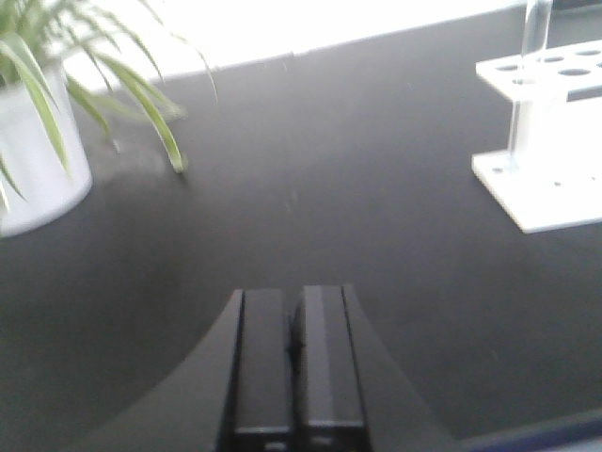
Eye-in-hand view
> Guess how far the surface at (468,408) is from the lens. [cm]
24.3 cm
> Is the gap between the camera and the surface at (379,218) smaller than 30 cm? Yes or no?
No
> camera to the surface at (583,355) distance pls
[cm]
25.7 cm
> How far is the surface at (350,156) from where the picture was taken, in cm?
48.8 cm
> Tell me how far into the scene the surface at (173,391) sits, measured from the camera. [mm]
79 mm
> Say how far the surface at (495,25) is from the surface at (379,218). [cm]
56.9 cm
